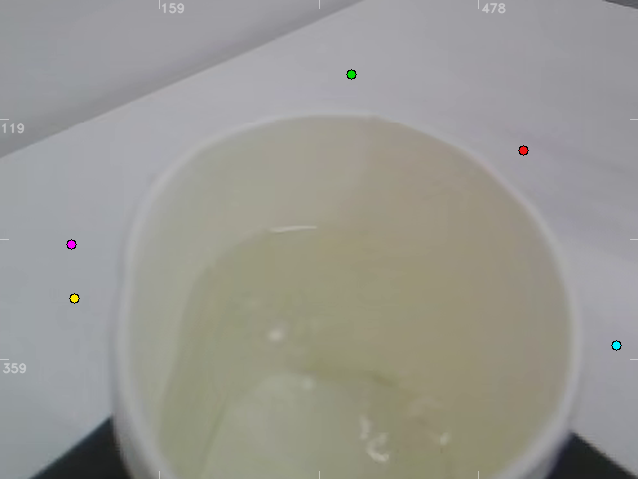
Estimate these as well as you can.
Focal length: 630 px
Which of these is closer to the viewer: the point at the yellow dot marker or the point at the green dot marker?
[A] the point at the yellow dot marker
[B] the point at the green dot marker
A
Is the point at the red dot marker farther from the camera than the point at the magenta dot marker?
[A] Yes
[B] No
A
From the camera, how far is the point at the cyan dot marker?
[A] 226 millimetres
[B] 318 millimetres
B
